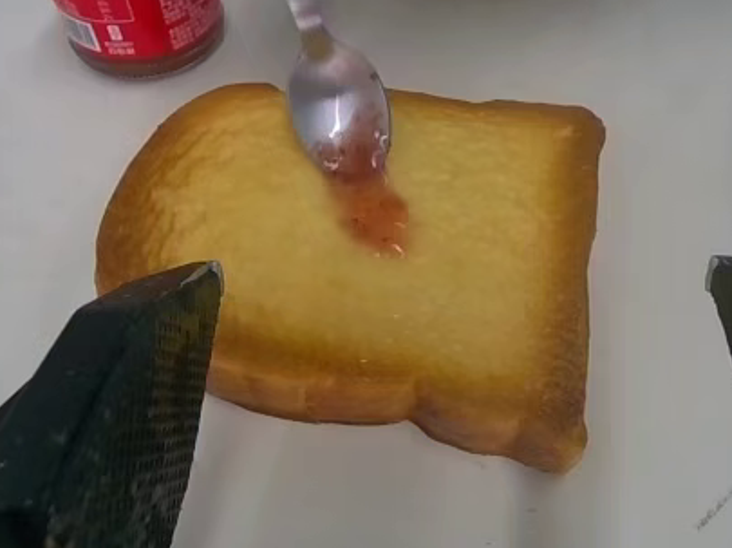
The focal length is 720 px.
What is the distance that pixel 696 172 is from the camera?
23.3 centimetres

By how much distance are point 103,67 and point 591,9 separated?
194mm

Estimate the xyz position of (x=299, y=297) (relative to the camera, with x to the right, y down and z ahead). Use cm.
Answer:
(-1.7, 0.6, 18.8)

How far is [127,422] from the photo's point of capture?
0.237 feet

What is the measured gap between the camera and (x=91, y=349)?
7.3 centimetres

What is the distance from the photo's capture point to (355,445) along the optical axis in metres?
0.190

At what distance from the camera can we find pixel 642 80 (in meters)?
0.259

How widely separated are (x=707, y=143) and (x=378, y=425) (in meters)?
0.153

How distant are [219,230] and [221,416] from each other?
50mm

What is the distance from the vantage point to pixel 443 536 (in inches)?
6.93

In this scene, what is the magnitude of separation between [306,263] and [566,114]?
96 mm

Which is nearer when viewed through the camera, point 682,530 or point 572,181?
point 682,530

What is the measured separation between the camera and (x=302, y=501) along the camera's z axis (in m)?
0.182

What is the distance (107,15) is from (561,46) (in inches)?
6.60

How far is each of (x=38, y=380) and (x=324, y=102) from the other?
137mm

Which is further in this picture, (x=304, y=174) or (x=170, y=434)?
(x=304, y=174)

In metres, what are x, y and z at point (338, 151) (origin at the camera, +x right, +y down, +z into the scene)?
(-0.007, -0.034, 0.200)

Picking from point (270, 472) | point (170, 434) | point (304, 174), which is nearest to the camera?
point (170, 434)

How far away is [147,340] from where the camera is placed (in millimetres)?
78

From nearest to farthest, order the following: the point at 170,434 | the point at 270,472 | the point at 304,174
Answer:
the point at 170,434 < the point at 270,472 < the point at 304,174

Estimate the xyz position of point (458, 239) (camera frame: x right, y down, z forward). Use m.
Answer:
(0.025, -0.009, 0.195)

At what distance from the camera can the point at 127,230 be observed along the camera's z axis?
0.203 m

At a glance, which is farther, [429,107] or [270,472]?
[429,107]
